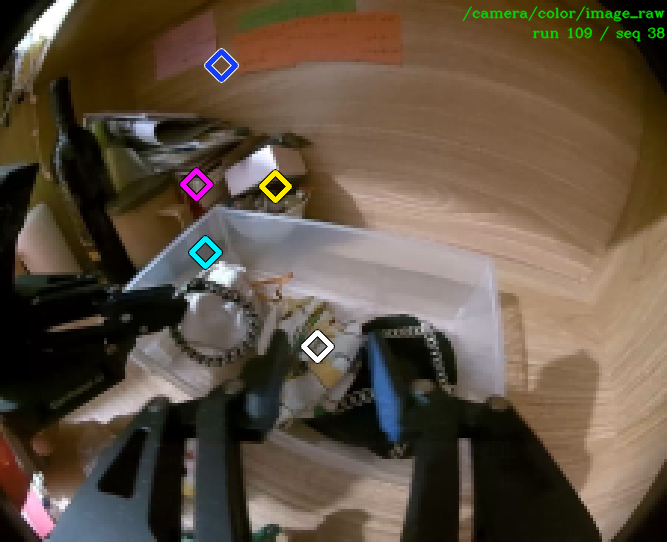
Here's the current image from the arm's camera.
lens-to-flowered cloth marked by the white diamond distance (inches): 5.0
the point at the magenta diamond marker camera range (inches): 9.7
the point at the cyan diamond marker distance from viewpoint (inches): 8.8
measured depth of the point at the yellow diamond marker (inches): 10.7
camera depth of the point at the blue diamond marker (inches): 9.1
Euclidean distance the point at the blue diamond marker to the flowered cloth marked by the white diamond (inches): 14.0
